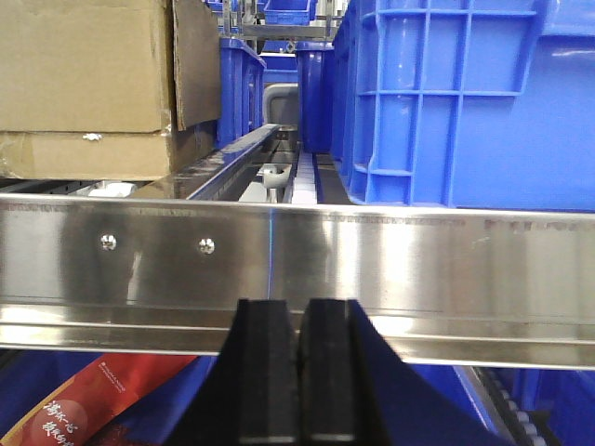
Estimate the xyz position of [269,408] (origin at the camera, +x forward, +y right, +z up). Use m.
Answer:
(0.076, -0.005, -0.033)

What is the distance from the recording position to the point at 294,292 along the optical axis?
10.55 inches

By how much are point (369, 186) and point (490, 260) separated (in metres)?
0.10

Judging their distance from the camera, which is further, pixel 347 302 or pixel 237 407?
pixel 347 302

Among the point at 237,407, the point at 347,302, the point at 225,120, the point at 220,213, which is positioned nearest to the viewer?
the point at 237,407

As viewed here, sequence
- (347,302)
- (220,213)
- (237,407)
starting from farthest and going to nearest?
(220,213), (347,302), (237,407)

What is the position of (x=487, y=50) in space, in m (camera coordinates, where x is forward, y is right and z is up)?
(0.307, 0.125, 0.104)

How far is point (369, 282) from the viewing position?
0.27m

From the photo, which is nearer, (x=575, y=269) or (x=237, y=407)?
(x=237, y=407)

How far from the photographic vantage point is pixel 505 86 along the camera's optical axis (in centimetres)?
31.2

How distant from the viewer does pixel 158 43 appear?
426 mm

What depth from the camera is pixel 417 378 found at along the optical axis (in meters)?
0.08

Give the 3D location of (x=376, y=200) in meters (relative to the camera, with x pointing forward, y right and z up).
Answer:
(0.336, 0.057, 0.005)

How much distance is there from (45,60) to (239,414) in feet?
1.45

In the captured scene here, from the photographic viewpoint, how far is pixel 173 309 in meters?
0.28

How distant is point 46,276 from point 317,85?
581 millimetres

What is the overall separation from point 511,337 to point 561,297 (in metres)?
0.04

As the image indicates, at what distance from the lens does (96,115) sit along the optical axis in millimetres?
435

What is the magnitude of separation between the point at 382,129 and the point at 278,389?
0.27 metres

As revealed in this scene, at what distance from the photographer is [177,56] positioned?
0.44 metres

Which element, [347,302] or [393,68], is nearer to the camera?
[347,302]

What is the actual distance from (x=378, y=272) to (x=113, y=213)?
15.8 centimetres

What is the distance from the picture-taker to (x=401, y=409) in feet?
0.23
